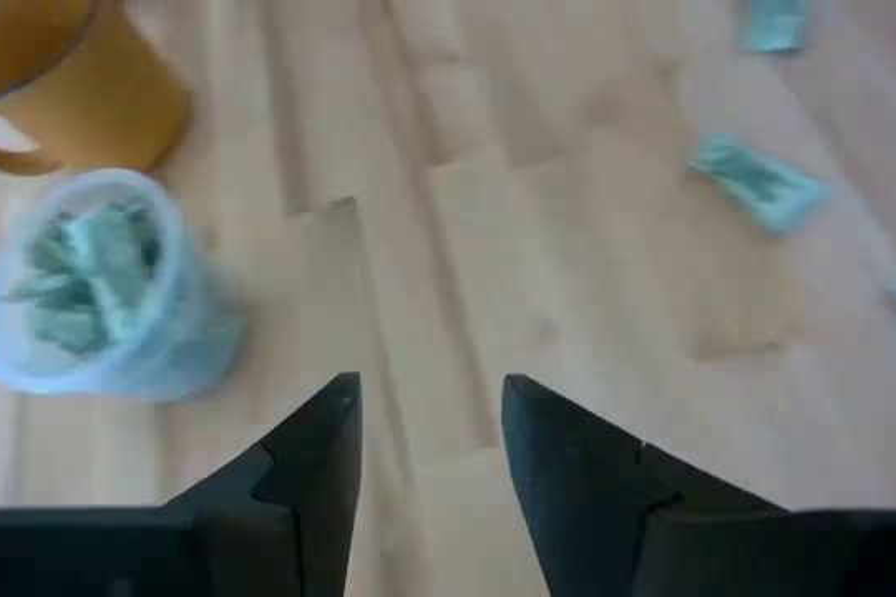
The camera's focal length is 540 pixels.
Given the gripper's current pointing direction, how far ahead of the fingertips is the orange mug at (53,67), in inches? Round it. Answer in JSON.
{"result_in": 8}
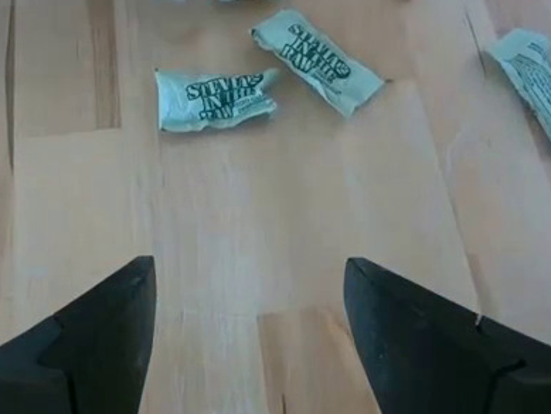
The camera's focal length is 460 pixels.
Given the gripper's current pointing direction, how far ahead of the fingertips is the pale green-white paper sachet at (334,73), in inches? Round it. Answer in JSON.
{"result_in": 4}
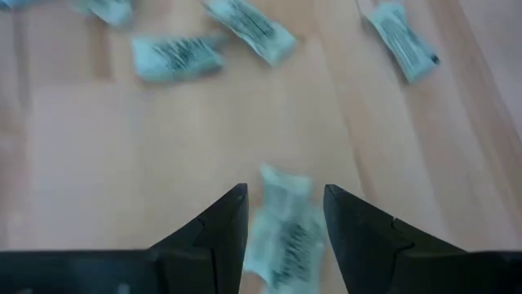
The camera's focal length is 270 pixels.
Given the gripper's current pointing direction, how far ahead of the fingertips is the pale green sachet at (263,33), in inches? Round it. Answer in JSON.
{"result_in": 3}
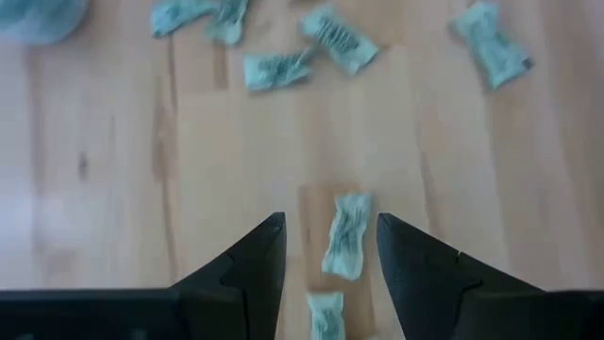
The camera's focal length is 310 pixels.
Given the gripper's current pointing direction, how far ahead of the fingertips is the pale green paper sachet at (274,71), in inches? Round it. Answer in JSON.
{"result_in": 5}
